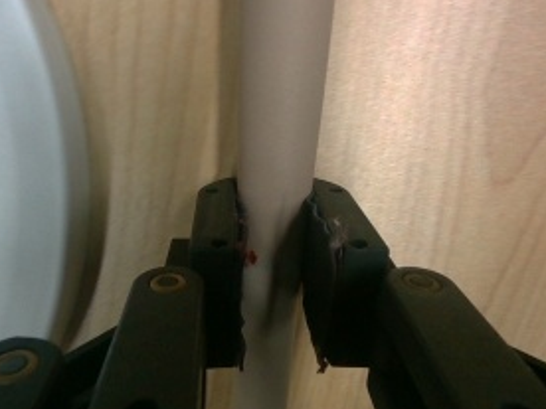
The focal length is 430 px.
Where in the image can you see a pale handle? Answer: 275,113
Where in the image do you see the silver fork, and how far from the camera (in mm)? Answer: Not found.
